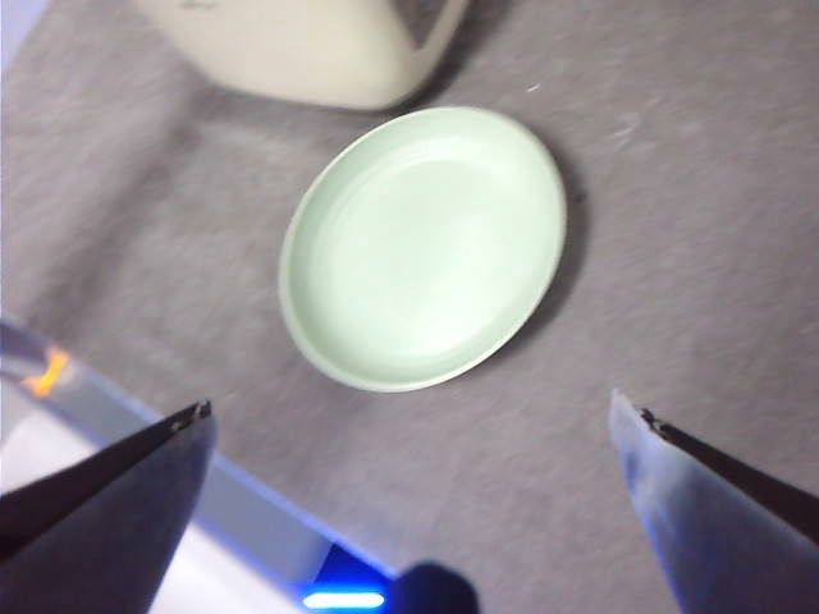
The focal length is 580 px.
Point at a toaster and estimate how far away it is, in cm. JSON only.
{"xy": [309, 51], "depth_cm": 39.1}
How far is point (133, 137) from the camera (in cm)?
56.3
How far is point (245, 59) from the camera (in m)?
0.44
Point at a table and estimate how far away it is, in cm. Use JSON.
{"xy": [691, 229], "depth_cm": 33.0}
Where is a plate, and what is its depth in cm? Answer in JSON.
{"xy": [422, 251], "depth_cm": 39.3}
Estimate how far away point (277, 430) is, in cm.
39.5
